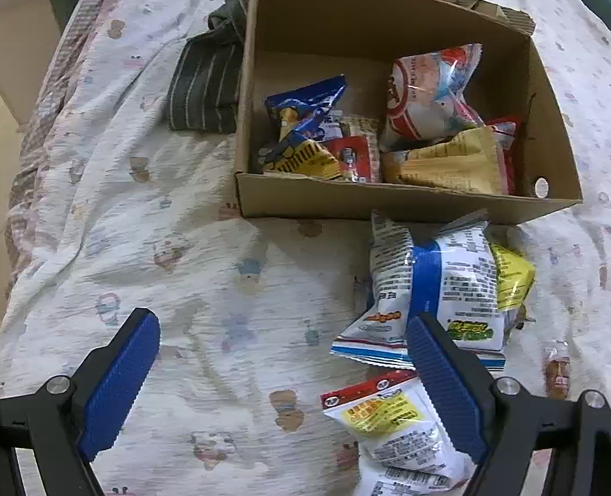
Operator: Less than 20 cm from the camera: is that where the spot at pixel (124,342) is?
Robot: yes
Operator: From this vantage point, how far off is the bed @ (179,254)? (Unit: cm) Round it.
Robot: 23
Operator: Check whether the small white bag @ (397,432) lies at a greater depth than the spot at pixel (380,1).
Robot: no
